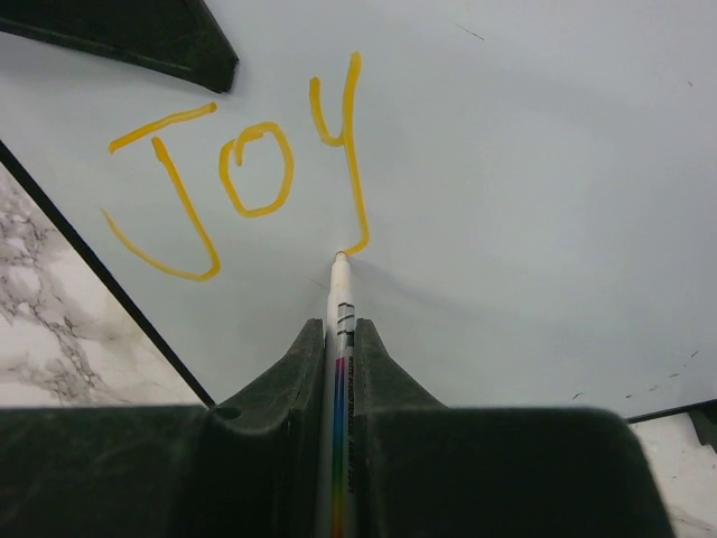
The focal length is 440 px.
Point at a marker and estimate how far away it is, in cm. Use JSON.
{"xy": [337, 361], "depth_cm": 12.2}
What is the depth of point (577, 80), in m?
0.139
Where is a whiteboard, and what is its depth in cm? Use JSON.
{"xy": [536, 137], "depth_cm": 15.2}
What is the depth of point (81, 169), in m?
0.159
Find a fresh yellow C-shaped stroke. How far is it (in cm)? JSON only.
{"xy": [252, 133], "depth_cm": 15.0}
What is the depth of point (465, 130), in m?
0.150
